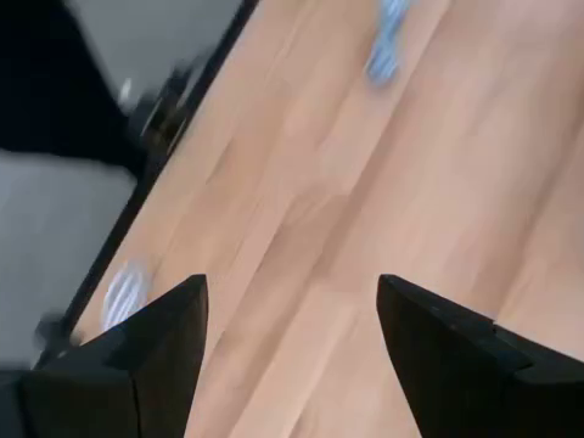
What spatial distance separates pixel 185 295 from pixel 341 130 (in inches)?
12.45

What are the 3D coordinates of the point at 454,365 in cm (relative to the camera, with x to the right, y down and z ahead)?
(3.0, 2.7, 7.6)

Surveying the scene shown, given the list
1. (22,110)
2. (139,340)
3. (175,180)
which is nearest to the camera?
(139,340)

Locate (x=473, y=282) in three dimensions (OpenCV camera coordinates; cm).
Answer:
(14.0, 4.9, 31.8)

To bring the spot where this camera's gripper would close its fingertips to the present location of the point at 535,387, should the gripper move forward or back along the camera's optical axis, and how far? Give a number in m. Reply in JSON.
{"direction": "back", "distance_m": 0.051}

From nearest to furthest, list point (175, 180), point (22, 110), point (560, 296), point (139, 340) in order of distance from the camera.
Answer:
1. point (139, 340)
2. point (560, 296)
3. point (175, 180)
4. point (22, 110)

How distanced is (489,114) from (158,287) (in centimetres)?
33.7

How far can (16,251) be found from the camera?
1422mm

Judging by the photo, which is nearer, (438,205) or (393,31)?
(438,205)

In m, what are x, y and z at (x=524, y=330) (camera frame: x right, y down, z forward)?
(0.169, 0.081, 0.302)

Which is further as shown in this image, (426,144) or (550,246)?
(426,144)

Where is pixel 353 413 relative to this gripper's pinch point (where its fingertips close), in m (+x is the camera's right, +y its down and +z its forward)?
(0.046, 0.132, 0.204)

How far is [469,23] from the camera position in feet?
1.24

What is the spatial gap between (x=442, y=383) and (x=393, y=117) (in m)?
0.32

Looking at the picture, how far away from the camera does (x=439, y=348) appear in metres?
0.08

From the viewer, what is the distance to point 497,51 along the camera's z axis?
1.197 feet

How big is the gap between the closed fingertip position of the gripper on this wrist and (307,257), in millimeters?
246

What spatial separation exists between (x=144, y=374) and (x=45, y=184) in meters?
1.71

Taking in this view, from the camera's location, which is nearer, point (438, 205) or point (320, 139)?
point (438, 205)

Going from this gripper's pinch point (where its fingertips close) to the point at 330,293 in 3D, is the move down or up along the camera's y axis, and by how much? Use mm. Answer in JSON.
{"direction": "down", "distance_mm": 44}

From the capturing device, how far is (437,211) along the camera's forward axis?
339 mm

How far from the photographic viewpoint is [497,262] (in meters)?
0.32

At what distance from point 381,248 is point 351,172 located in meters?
0.07

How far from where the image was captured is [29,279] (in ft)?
4.50

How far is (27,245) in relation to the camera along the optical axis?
141.7 cm

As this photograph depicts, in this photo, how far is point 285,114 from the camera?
398 mm

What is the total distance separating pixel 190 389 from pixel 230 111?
1.192ft
